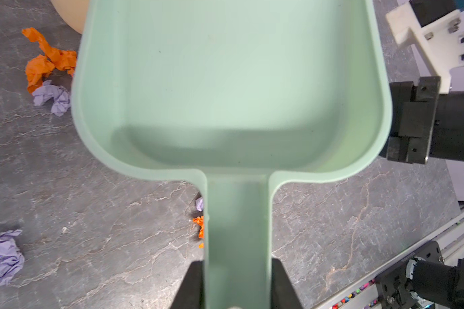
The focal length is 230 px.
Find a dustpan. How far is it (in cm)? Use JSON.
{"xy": [231, 69], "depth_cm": 12.8}
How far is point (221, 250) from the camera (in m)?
0.084
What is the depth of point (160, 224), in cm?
27.9
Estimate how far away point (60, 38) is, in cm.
26.9
